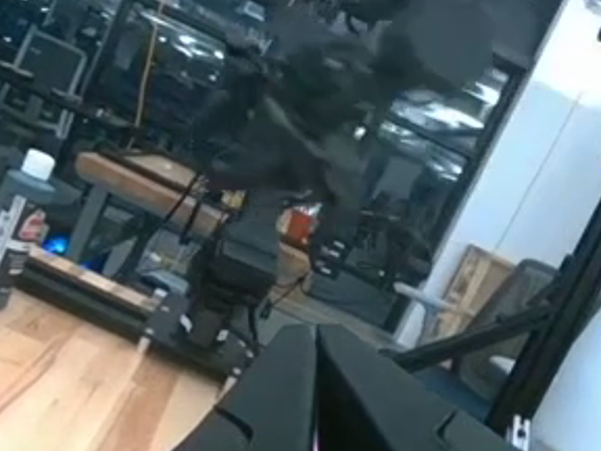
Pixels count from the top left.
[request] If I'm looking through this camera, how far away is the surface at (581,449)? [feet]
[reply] The depth is 12.3 feet.
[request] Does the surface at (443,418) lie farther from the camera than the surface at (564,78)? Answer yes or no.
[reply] no
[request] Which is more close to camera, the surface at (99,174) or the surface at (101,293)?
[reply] Going with the surface at (101,293).
